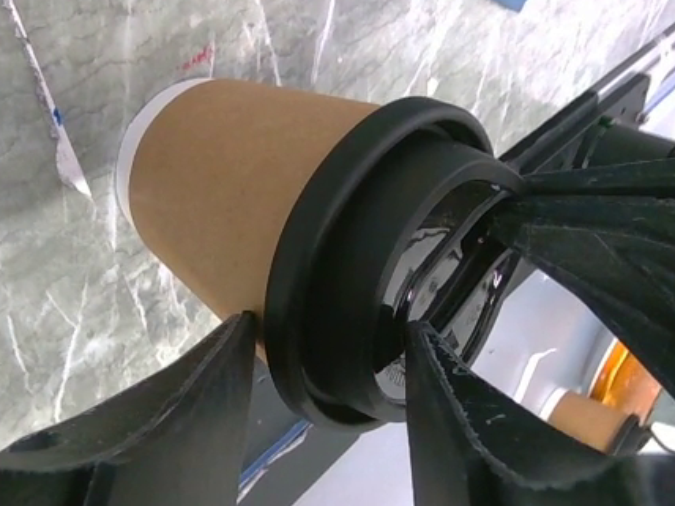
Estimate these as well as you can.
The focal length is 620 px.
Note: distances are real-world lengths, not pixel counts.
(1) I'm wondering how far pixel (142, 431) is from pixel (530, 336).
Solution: Approx. 52.3 cm
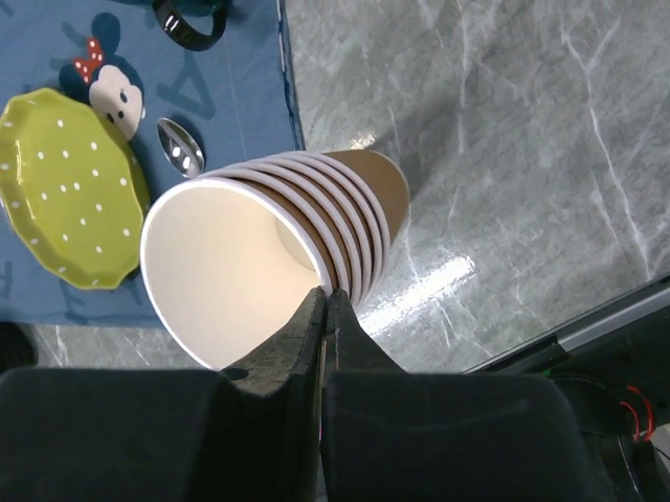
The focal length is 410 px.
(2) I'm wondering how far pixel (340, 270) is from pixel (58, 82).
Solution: Approx. 38.5 cm
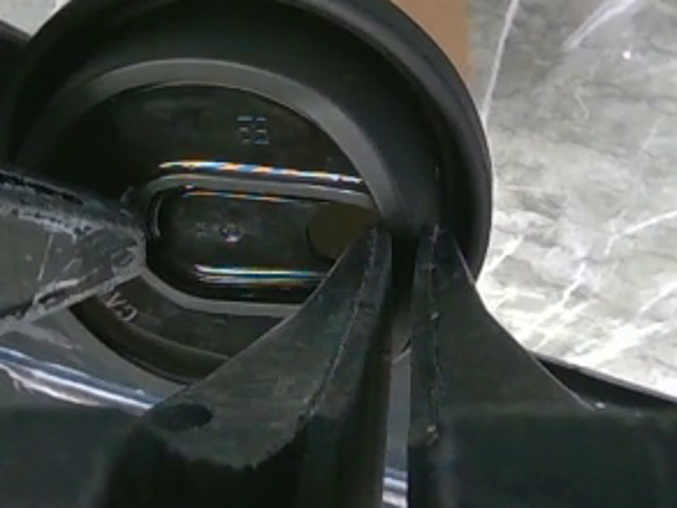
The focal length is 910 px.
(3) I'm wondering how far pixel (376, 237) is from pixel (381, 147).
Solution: Approx. 1.4 cm
